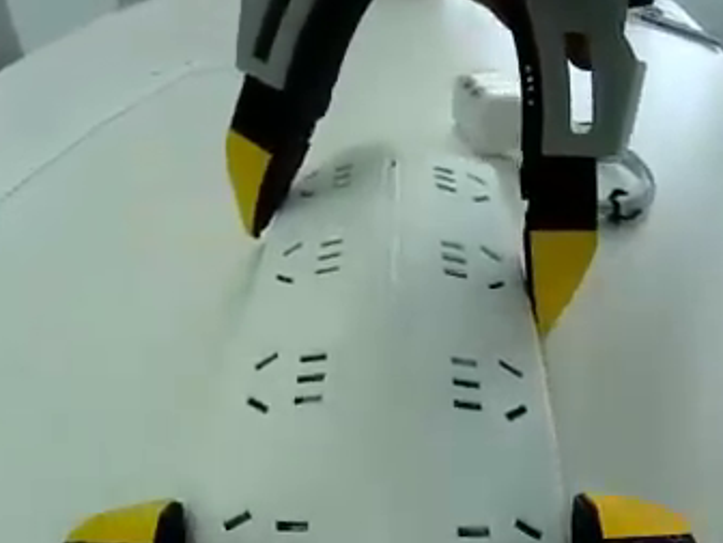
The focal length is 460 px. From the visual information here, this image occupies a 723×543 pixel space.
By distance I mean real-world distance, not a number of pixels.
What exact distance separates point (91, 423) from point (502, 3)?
189 millimetres

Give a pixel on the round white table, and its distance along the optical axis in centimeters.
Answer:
[5,296], 18.0 centimeters

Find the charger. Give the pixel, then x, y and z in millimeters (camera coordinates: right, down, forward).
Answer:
(487,95), at (66, -93, 221)

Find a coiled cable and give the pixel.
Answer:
(627,186)

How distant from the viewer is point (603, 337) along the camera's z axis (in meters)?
0.15

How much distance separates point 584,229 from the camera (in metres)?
0.12

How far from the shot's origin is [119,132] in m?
0.29

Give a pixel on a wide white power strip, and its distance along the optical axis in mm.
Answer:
(377,401), 108 mm

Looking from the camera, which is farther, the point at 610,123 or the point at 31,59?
the point at 31,59

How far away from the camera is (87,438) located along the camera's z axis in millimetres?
131

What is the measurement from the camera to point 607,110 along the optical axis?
101 millimetres

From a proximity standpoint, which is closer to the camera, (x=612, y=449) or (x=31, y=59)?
(x=612, y=449)

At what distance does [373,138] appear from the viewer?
259mm

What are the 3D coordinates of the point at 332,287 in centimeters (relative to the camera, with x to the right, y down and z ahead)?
(-0.9, 0.5, 13.6)

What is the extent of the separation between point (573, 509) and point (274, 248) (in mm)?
123

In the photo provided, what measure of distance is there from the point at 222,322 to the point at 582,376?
13.3 cm

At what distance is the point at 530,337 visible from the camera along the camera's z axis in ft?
0.42

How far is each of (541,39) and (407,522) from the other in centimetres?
11.7

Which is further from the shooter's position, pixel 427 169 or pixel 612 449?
pixel 427 169

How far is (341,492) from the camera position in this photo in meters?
0.09

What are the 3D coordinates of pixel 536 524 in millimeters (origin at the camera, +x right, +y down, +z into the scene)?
(39, 55, 84)
